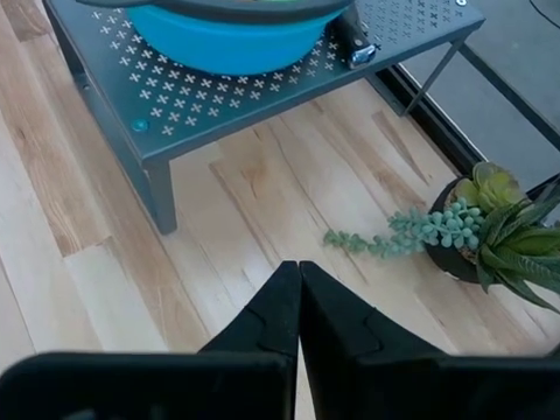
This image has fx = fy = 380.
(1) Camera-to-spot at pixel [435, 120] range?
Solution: about 444 mm
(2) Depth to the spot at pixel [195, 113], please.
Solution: about 242 mm
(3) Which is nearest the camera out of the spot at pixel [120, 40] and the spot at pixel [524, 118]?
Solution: the spot at pixel [120, 40]
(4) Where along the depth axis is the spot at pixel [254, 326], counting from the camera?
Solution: about 66 mm
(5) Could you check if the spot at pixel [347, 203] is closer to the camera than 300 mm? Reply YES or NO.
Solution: NO
